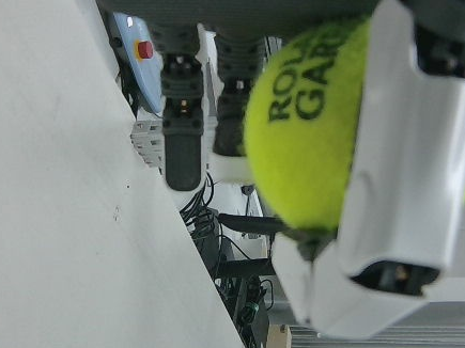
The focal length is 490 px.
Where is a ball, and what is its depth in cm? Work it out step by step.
Position in the image: (304, 100)
Opposite edges: (287, 223), (313, 29)
Size in the image = √((313 - 287)² + (223 - 29)²) = 196 px
Physical size ≈ 4.3 cm
Distance = focal length · physical size / size in the image = 490 · 4.3 / 196 = 10.8 cm
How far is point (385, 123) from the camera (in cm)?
8.1
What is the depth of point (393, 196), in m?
0.079
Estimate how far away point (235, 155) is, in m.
0.200
